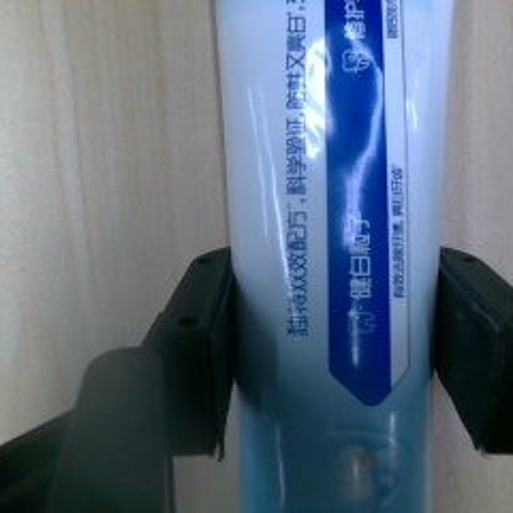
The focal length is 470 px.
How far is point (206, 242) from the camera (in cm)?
11.0
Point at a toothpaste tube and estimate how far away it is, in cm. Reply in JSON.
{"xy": [328, 214], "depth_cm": 7.3}
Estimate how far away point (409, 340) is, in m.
0.073
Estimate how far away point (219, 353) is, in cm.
7.0
